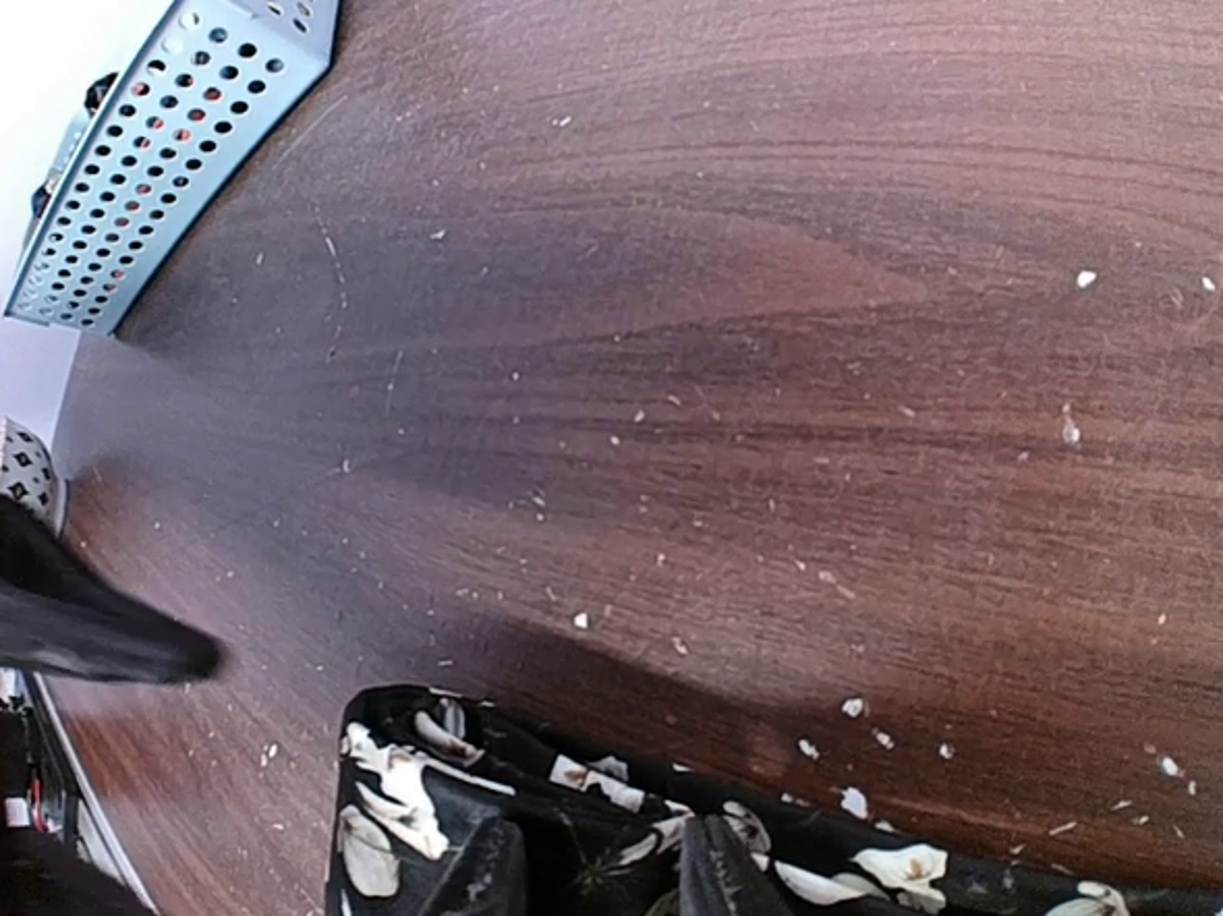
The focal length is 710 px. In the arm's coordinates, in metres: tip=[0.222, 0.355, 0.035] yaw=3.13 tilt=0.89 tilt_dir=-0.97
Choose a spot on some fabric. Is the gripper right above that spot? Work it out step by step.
Fabric: at (436, 761)
Where the gripper would land: (601, 851)
Error right in the picture ≈ -0.025 m
Error up in the picture ≈ 0.013 m
Picture right, in the arm's axes = (cos(yaw), sin(yaw)) = (cos(3.13), sin(3.13)) = (-1.000, 0.012)
Picture up, in the arm's axes = (-sin(yaw), cos(yaw)) = (-0.012, -1.000)
Move = error right × picture right + error up × picture up = -0.025 × (-1.000, 0.012) + 0.013 × (-0.012, -1.000) = (0.025, -0.013) m
Goal = tip + move = (0.222, 0.355) + (0.025, -0.013) = (0.247, 0.342) m
Length of the move = √(0.025² + (-0.013)²) = 0.028 m
Lined up (within 0.02 m)? 0.028 ≥ 0.02, so no
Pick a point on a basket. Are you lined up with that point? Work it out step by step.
Basket: at (237, 50)
Where the gripper would land: (601, 851)
Error right in the picture ≈ -0.167 m
Error up in the picture ≈ 0.273 m
Picture right, in the arm's axes = (cos(yaw), sin(yaw)) = (cos(3.13), sin(3.13)) = (-1.000, 0.012)
Picture up, in the arm's axes = (-sin(yaw), cos(yaw)) = (-0.012, -1.000)
Move = error right × picture right + error up × picture up = -0.167 × (-1.000, 0.012) + 0.273 × (-0.012, -1.000) = (0.164, -0.275) m
Goal = tip + move = (0.222, 0.355) + (0.164, -0.275) = (0.386, 0.080) m
Length of the move = √(0.164² + (-0.275)²) = 0.320 m
Lined up (within 0.02 m)? 0.320 ≥ 0.02, so no
